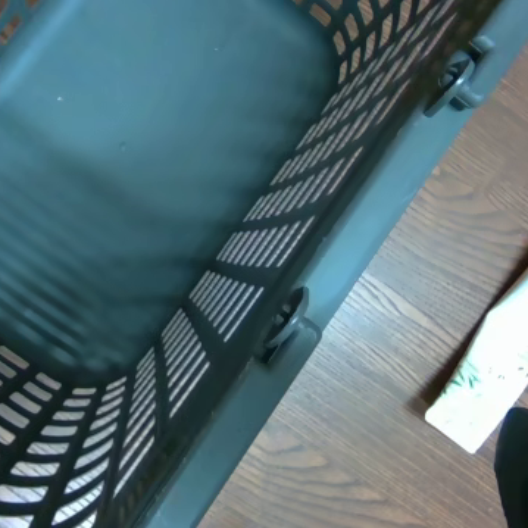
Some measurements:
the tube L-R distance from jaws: Right: 249 mm.
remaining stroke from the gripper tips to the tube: 281 mm.
